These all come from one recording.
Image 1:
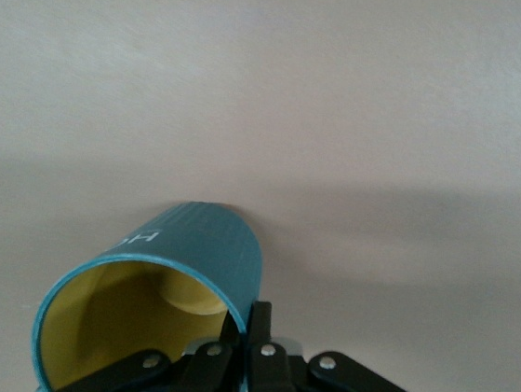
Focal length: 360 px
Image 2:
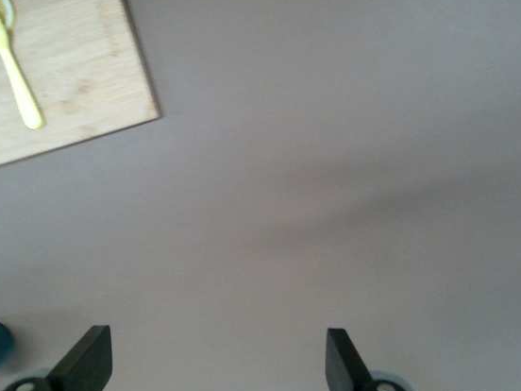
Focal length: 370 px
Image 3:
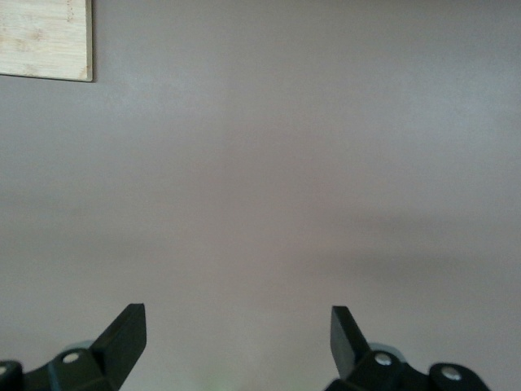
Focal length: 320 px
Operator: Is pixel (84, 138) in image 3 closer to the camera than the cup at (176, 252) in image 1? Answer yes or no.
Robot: no
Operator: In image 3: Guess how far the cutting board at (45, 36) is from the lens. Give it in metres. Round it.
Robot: 0.52
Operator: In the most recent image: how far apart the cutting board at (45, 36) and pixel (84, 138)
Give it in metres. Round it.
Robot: 0.17
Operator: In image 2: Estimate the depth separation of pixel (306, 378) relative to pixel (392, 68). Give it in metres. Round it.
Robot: 0.09
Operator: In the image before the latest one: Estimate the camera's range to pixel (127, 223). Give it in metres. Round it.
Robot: 0.52
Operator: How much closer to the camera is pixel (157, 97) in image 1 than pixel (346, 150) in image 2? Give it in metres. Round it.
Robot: 0.29
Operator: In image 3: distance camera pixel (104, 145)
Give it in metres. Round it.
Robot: 0.56
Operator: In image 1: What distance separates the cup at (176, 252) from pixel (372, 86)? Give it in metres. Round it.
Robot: 0.15
